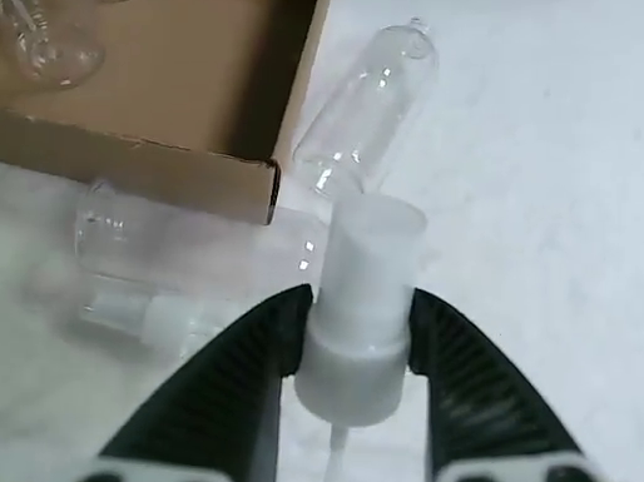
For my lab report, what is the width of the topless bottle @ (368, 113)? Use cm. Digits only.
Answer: 3.9
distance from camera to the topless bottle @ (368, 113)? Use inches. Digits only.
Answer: 11.5
